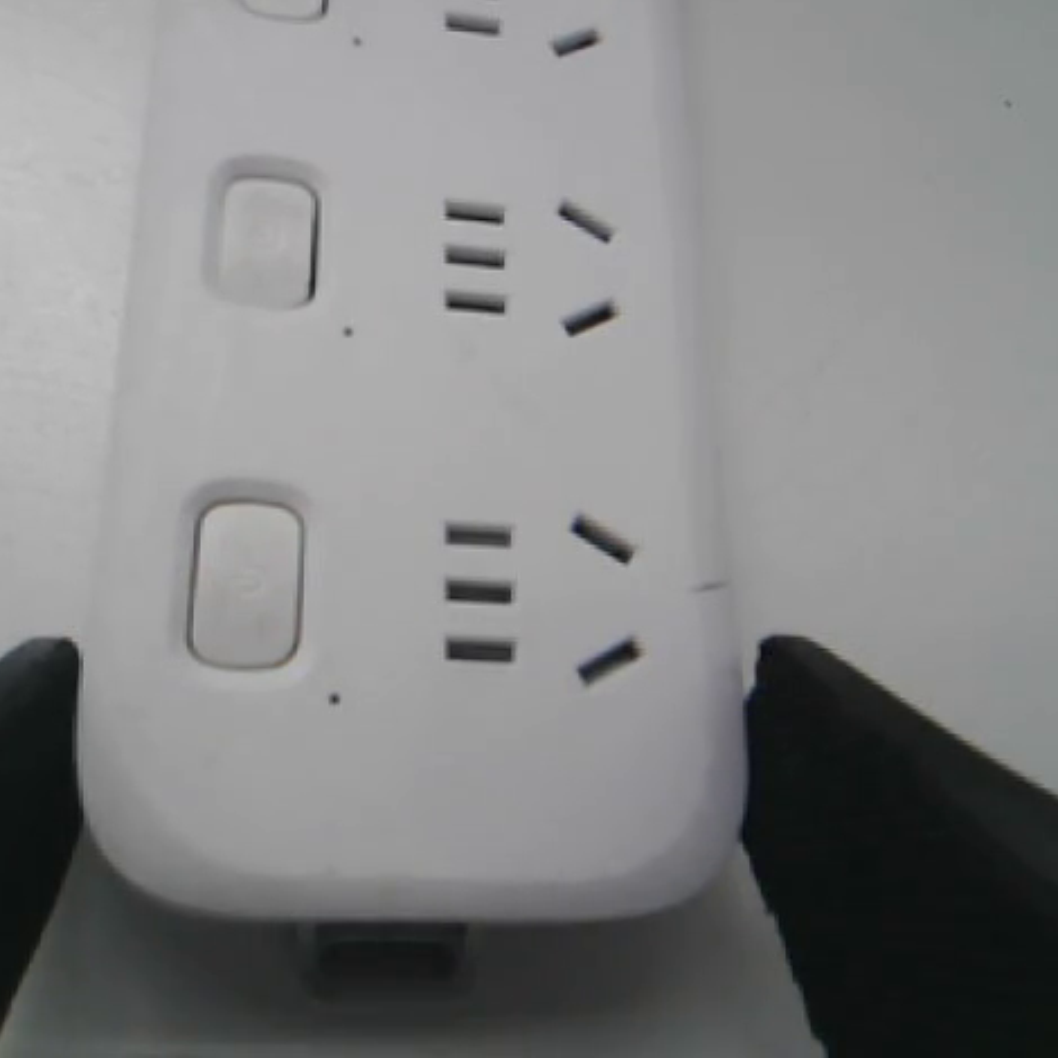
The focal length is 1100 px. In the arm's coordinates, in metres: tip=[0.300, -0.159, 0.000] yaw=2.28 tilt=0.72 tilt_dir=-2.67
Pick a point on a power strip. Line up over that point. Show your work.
Power strip: pixel (415, 428)
Going straight down, the gripper lands at: (425, 762)
Error right in the image ≈ -0.002 m
Error up in the image ≈ 0.036 m
Image right, in the arm's axes = (cos(yaw), sin(yaw)) = (cos(2.28), sin(2.28)) = (-0.651, 0.759)
Image up, in the arm's axes = (-sin(yaw), cos(yaw)) = (-0.759, -0.651)
Move = error right × image right + error up × image up = -0.002 × (-0.651, 0.759) + 0.036 × (-0.759, -0.651) = (-0.026, -0.025) m
Target = tip + move = (0.300, -0.159) + (-0.026, -0.025) = (0.274, -0.184) m
Distance to move = √((-0.026)² + (-0.025)²) = 0.036 m
Already lined up (within 0.02 m)? 0.036 ≥ 0.02, so no
